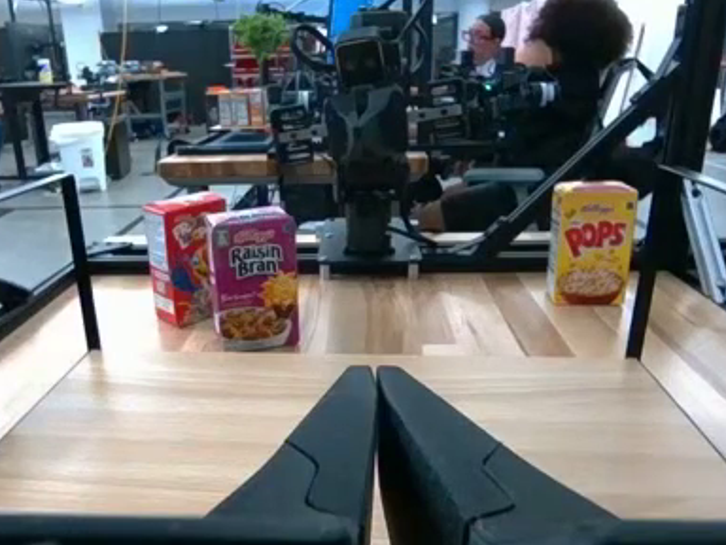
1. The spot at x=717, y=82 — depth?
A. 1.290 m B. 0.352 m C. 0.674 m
C
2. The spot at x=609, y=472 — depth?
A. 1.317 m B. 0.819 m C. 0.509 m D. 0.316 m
D
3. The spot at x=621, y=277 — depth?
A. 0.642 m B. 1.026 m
A
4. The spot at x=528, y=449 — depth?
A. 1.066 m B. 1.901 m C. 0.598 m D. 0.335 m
D
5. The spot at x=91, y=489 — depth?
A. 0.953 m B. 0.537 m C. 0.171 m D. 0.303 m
D
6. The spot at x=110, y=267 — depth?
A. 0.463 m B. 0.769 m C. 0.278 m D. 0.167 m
B
